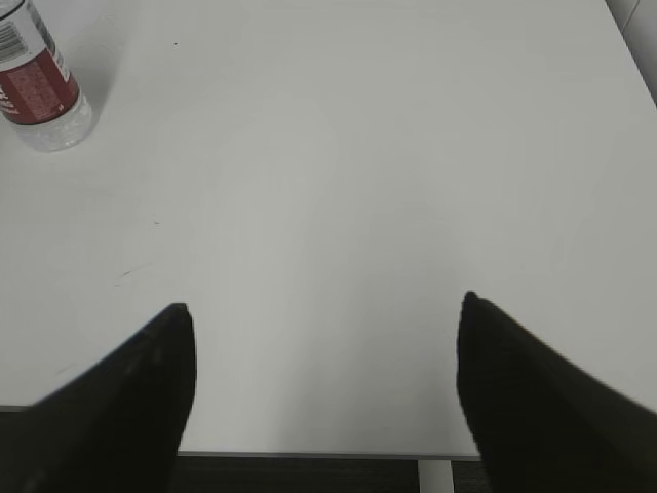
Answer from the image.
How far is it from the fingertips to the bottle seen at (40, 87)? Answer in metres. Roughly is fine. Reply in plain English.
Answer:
Roughly 0.36m.
